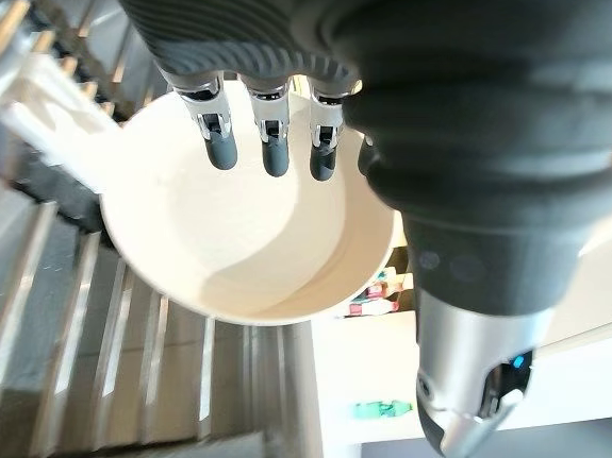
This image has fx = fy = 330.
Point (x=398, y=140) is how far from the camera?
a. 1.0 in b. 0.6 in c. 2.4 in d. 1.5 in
c. 2.4 in
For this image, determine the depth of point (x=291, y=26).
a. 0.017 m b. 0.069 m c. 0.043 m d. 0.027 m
b. 0.069 m
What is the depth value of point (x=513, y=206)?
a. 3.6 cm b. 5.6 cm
b. 5.6 cm
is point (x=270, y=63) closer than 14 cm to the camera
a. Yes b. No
a. Yes
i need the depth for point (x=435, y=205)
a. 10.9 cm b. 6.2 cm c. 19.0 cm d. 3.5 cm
b. 6.2 cm
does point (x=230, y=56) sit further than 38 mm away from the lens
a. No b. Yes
b. Yes
